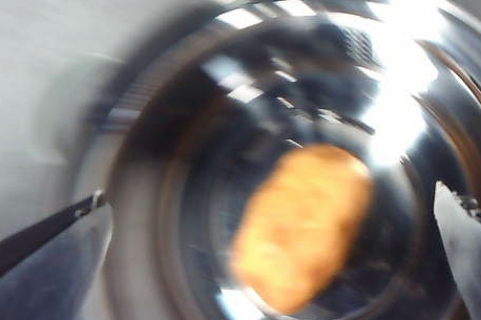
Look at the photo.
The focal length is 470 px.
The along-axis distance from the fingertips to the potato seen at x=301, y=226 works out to 3 inches.
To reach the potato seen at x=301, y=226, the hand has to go right.
